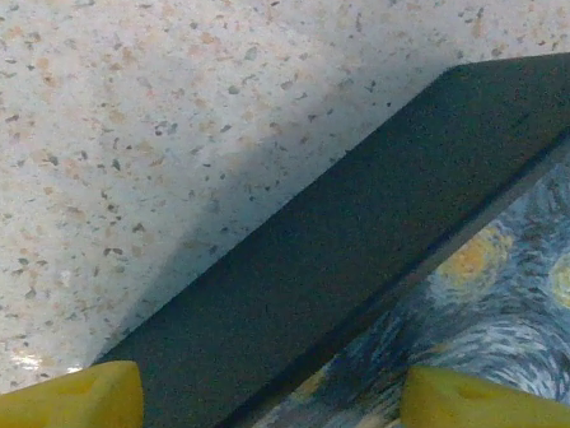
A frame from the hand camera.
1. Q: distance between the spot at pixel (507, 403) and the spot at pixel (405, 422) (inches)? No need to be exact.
1 inch
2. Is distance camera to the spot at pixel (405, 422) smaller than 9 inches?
yep
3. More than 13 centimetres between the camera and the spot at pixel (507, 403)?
nope
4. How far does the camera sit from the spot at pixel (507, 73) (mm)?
129 millimetres
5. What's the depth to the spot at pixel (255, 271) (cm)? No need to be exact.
13 centimetres
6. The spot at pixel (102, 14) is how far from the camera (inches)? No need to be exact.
5 inches
